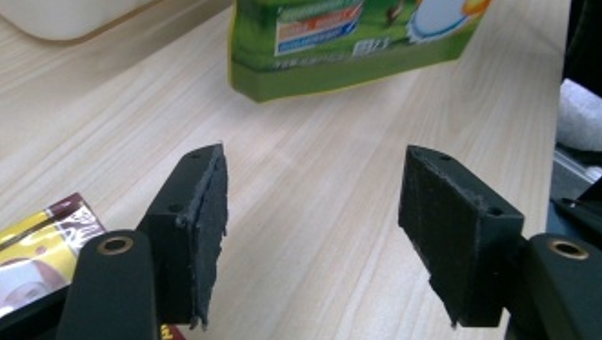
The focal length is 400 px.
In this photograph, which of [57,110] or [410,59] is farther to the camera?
[410,59]

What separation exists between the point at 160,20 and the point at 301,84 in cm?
10.2

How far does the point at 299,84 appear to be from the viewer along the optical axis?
0.195 m

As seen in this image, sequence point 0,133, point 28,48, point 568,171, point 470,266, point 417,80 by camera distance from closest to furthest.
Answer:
point 470,266
point 0,133
point 28,48
point 417,80
point 568,171

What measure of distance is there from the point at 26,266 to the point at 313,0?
0.463 ft

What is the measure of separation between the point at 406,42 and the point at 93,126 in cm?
16.0

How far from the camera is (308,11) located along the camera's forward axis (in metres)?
0.163

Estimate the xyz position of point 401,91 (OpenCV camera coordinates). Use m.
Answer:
(0.066, -0.052, 0.262)

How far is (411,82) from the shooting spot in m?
0.272

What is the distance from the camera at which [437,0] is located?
7.54 inches

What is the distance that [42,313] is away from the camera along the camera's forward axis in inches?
2.43

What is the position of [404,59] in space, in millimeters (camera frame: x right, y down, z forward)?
(56, -60, 215)

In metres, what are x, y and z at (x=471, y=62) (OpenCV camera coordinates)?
(0.133, -0.084, 0.310)

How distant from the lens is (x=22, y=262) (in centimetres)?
11.9

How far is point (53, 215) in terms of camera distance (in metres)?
0.130

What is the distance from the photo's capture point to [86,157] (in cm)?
16.9

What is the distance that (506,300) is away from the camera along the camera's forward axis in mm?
77

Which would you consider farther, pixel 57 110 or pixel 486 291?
pixel 57 110

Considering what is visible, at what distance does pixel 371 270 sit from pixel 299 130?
82 mm

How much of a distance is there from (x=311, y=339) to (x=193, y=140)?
0.343 feet

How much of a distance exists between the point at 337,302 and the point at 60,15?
0.609 ft

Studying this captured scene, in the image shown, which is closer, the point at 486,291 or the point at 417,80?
the point at 486,291

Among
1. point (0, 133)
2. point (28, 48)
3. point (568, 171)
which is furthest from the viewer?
point (568, 171)
